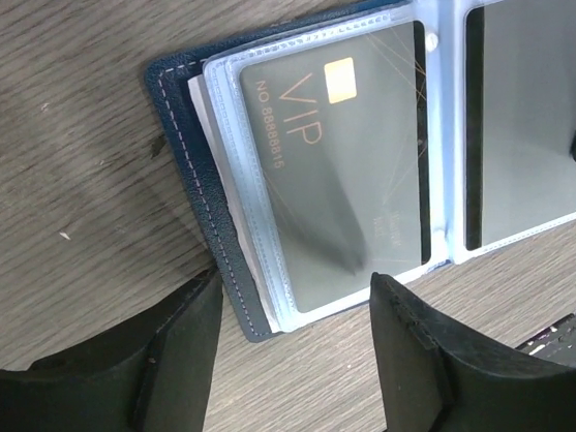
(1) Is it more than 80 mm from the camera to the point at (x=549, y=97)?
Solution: Yes
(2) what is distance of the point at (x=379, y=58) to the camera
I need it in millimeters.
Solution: The depth is 124 mm.
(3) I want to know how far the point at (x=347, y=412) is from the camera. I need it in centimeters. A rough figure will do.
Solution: Close to 21 cm.
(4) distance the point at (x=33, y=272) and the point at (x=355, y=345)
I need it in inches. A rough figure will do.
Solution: I'd say 5 in.
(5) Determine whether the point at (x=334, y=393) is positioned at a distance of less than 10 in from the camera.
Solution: Yes
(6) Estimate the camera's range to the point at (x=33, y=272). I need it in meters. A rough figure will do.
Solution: The point at (x=33, y=272) sits about 0.13 m away.
